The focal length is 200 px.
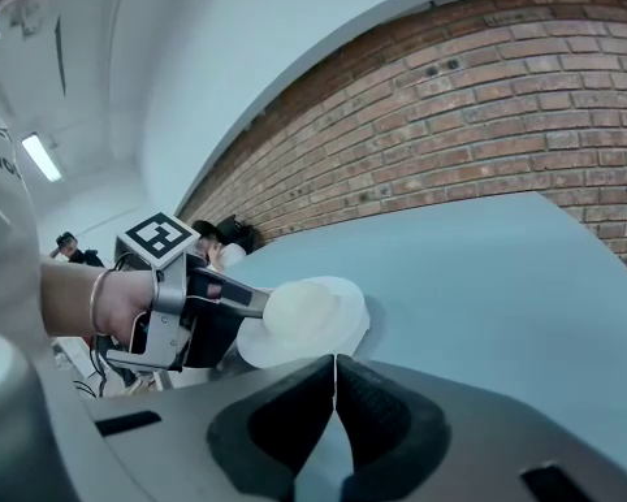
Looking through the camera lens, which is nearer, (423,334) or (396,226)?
(423,334)

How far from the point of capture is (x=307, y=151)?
0.89m

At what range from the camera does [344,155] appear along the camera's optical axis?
782mm

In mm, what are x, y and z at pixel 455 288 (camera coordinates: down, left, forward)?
(47, -181, 210)

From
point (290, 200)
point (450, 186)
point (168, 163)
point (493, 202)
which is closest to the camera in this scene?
point (493, 202)

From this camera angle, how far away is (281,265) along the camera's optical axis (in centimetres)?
61.6

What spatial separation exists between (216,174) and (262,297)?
1633 millimetres

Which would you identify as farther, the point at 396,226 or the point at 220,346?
the point at 396,226

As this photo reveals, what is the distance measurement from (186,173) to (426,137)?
185.1 centimetres

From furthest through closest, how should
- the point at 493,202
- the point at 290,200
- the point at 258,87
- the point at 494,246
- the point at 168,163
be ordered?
the point at 168,163
the point at 290,200
the point at 258,87
the point at 493,202
the point at 494,246

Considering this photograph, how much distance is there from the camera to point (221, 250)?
1272 mm

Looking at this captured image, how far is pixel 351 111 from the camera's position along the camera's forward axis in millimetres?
675

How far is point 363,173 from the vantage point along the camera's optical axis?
30.01 inches

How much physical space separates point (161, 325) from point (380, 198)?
2.580ft

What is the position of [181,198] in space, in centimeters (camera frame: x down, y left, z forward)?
(-56.9, 143.2, 192.9)

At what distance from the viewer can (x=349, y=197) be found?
853 millimetres

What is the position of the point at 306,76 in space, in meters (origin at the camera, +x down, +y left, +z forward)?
(-0.772, 0.052, 0.713)

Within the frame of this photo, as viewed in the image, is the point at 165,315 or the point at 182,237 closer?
the point at 165,315

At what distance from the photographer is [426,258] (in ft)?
1.03

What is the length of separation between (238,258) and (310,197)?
626 millimetres

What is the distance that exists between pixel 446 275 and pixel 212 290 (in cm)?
30.6

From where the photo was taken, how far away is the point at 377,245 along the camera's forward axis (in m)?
0.46

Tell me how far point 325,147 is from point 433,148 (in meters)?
0.46
